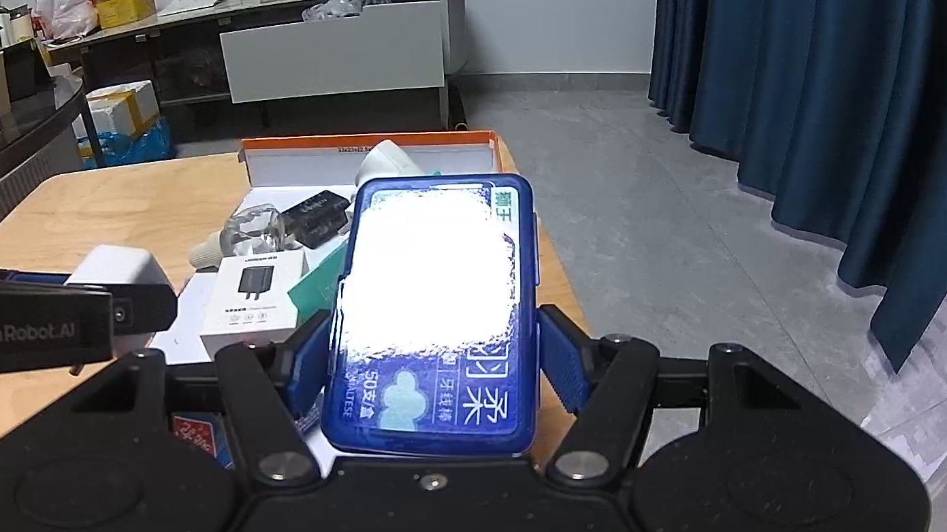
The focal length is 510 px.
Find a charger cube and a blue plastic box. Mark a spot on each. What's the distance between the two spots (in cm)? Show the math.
Charger cube: pixel (114, 264), depth: about 17.1 cm
Blue plastic box: pixel (438, 298), depth: about 13.1 cm
Offset across the image: about 12.7 cm
Depth offset = 17.1 - 13.1 = 4.0 cm
Straight-line distance = sqrt(offset across the image^2 + depth offset^2) = sqrt(12.7^2 + 4.0^2) = 13.3 cm
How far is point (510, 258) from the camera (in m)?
0.135
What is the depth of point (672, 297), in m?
0.865
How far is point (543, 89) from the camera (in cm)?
185.4
